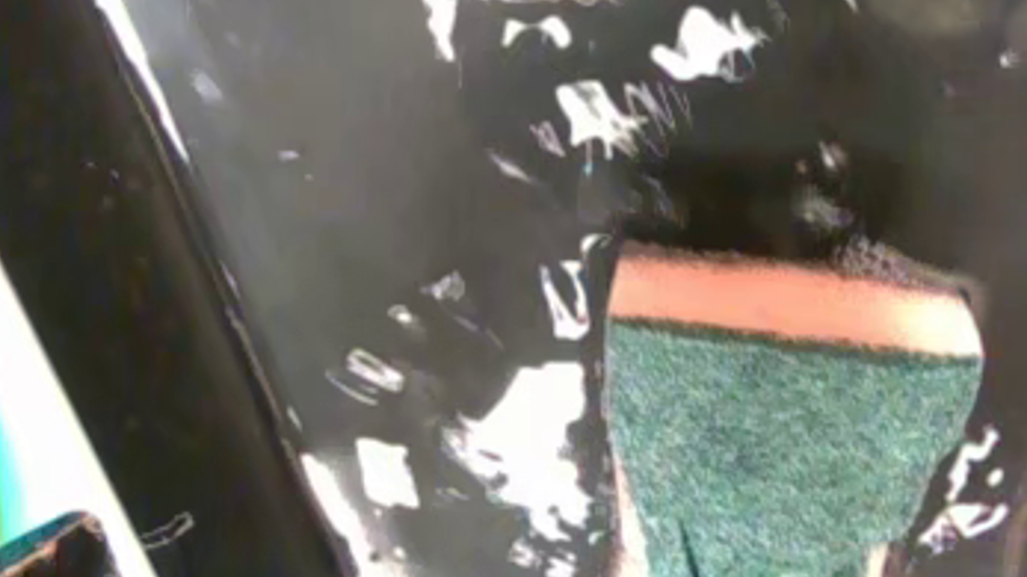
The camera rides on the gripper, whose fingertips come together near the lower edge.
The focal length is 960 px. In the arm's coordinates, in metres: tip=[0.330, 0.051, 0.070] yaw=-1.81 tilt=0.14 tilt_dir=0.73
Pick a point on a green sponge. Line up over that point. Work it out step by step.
Green sponge: pixel (785, 439)
Where the gripper would land: (608, 341)
Error right in the image ≈ 0.026 m
Error up in the image ≈ -0.012 m
Image right, in the arm's axes = (cos(yaw), sin(yaw)) = (cos(-1.81), sin(-1.81)) = (-0.237, -0.972)
Image up, in the arm's axes = (-sin(yaw), cos(yaw)) = (0.972, -0.237)
Move = error right * image right + error up * image up = 0.026 * (-0.237, -0.972) + (-0.012) * (0.972, -0.237) = (-0.018, -0.022) m
New position = tip + move = (0.330, 0.051) + (-0.018, -0.022) = (0.312, 0.029) m
Distance to move = sqrt((-0.018)^2 + (-0.022)^2) = 0.028 m
Lined up already (within 0.02 m)? 0.028 >= 0.02, so no
